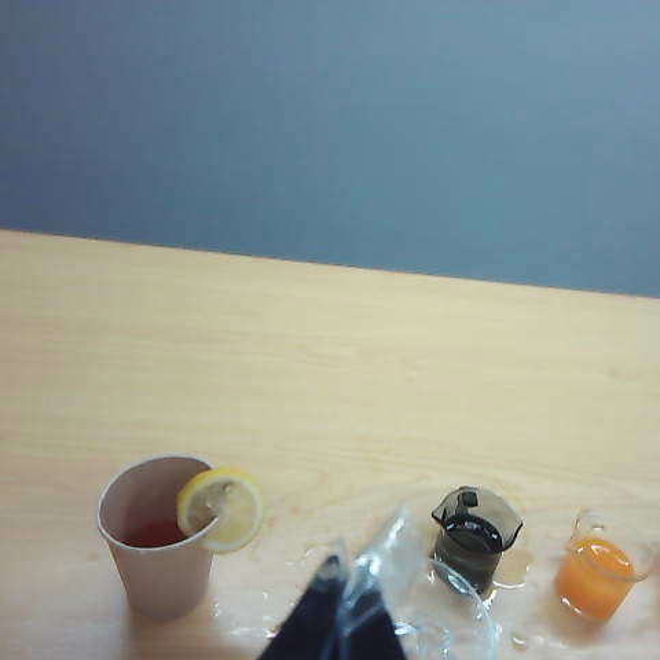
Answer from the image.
Does the TCP fall short of the measuring cup seen at 475,530 after 400 millimetres along its heading?
no
Which way, and how far, should the hand shift sideways to be centered on the measuring cup seen at 475,530? Give it in mm. Positive means right.
+57
Does the end effector need a leftward or rightward shift to align with the lemon slice seen at 235,512?
left
